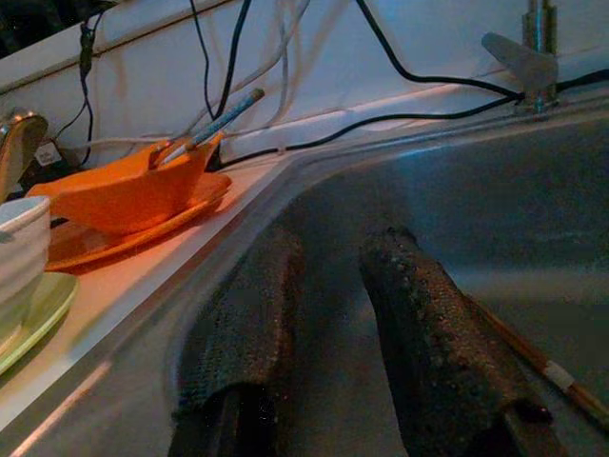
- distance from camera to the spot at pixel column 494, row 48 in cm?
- 33.9 cm.
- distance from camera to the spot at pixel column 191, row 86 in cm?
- 51.7 cm.
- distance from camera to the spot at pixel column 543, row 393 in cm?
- 30.2 cm.
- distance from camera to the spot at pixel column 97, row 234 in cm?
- 37.8 cm.
